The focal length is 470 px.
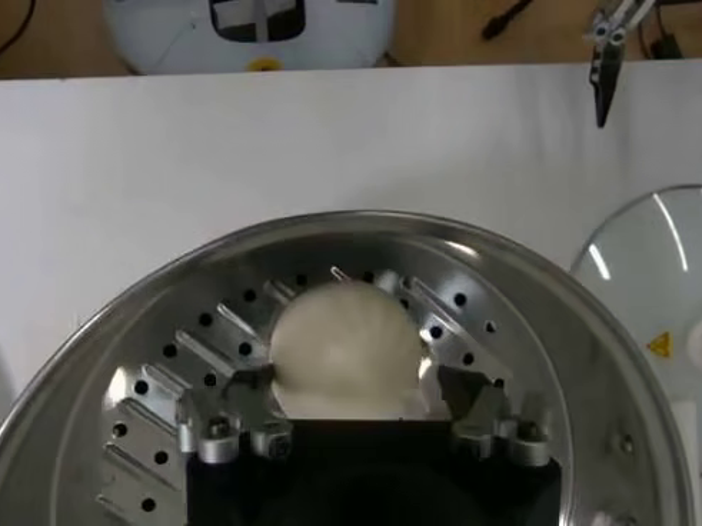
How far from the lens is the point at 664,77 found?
44.7 centimetres

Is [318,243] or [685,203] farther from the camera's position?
[685,203]

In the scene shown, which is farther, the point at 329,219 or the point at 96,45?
the point at 96,45

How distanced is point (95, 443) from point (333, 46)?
32.99 inches

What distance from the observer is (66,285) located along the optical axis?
348 mm

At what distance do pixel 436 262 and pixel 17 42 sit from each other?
1173mm

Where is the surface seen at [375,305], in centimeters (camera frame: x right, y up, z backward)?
(1.2, -2.1, -23.7)

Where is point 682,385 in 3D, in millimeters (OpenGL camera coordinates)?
(327, -120, -468)

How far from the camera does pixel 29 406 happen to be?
0.156 meters

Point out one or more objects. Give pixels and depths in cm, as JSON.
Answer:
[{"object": "baozi", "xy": [345, 348], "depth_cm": 22.8}]

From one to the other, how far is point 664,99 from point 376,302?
392mm

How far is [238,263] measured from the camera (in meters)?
0.224

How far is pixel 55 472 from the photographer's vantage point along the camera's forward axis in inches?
7.92

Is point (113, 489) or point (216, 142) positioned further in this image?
point (216, 142)

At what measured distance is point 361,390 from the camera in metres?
0.225

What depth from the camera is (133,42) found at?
82.9 cm

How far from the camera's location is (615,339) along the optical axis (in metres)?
0.195

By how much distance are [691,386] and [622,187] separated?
21.2 cm
